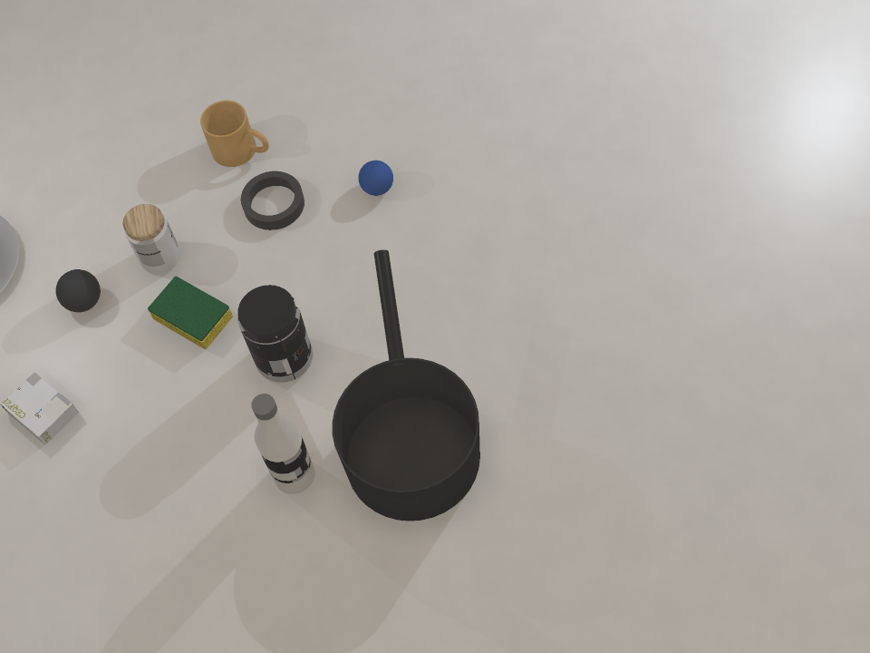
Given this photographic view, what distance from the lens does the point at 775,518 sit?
165.3 cm

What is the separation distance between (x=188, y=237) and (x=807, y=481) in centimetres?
101.9

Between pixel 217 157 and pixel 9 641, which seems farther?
pixel 217 157

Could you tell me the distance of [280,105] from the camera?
81.72 inches

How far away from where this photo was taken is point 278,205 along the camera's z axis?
6.470ft

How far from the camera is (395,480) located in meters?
1.716

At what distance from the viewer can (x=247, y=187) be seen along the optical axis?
196.5cm

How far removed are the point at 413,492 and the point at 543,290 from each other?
42.9cm

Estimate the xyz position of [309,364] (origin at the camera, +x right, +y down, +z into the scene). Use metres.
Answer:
(-0.188, 0.056, 1.810)

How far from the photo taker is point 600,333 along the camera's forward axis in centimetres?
181.4

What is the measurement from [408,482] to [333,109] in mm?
700

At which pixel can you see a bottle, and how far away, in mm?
[282,446], 1594 mm

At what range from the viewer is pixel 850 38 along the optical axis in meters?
2.060

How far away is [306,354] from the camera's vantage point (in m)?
1.786

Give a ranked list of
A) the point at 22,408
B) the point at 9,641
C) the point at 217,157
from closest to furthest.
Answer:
the point at 9,641
the point at 22,408
the point at 217,157

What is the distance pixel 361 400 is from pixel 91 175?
66.7 centimetres

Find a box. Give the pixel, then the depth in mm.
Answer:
[39,408], 1785 mm

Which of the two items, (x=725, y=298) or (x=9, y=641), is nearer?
(x=9, y=641)

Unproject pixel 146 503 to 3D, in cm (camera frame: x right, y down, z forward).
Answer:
(-41.3, 25.3, 172.9)
